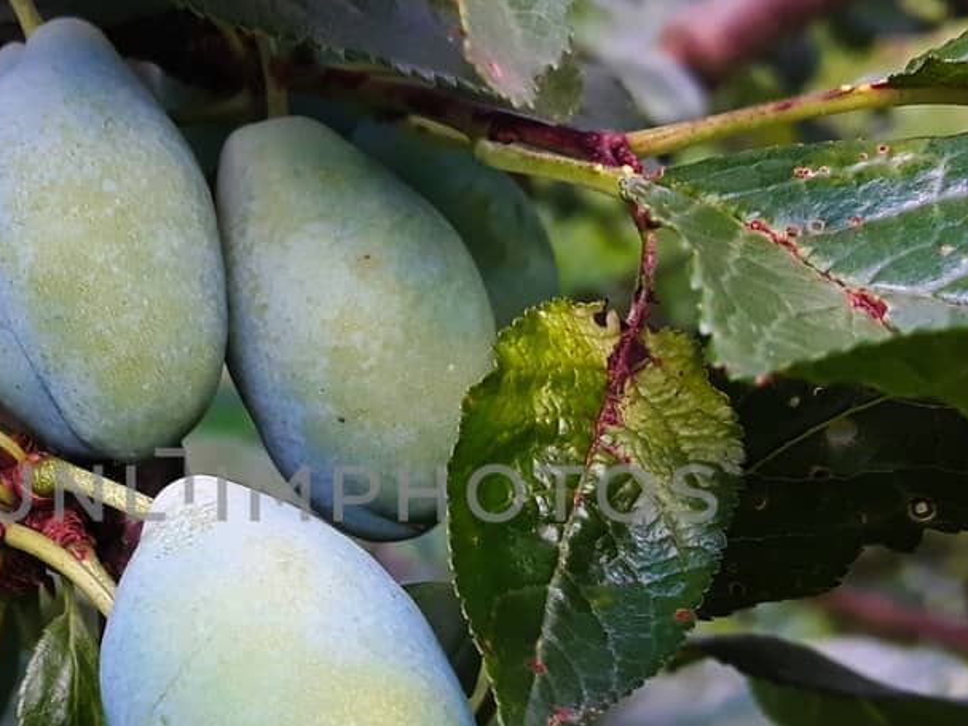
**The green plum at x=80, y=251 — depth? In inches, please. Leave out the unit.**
7.8

